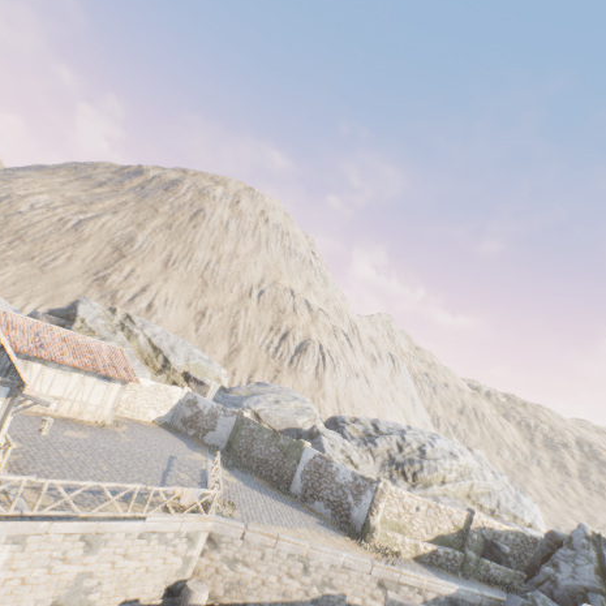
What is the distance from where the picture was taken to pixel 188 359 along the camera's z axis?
36.8 metres

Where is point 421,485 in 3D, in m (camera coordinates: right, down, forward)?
(8.13, 12.55, 27.21)

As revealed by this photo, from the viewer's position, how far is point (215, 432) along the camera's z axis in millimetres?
30737

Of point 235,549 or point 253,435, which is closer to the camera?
point 235,549

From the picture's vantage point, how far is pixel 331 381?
2428 inches

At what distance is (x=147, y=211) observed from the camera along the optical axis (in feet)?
260

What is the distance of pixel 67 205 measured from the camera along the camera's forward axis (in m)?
74.4

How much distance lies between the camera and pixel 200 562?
16107 mm

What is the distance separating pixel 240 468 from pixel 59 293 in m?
40.2

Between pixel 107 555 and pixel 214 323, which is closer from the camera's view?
pixel 107 555

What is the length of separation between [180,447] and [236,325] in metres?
37.2

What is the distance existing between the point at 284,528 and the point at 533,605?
38.6ft

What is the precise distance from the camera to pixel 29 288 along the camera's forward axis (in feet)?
175

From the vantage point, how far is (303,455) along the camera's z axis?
2523 cm

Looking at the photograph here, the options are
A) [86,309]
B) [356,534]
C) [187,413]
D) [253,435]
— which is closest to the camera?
[356,534]

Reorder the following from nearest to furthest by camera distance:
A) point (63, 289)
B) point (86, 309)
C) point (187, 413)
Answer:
point (187, 413) → point (86, 309) → point (63, 289)

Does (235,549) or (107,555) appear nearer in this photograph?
(107,555)

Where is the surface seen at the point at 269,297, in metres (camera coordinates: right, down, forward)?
(-5.79, -0.55, 73.86)

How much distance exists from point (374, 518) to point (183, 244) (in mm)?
62289

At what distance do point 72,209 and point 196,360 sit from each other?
5076 centimetres

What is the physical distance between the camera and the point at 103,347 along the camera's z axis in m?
27.7

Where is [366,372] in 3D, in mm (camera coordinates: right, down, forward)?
(11930, 13088, 75874)

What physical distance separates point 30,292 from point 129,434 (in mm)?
36561
